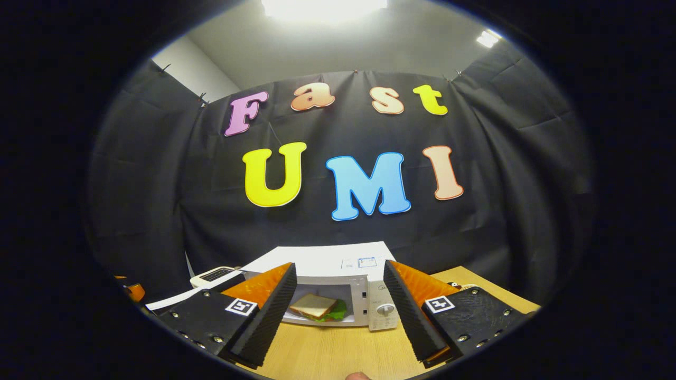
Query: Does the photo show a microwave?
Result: yep
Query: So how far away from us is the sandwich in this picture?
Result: ~383 mm
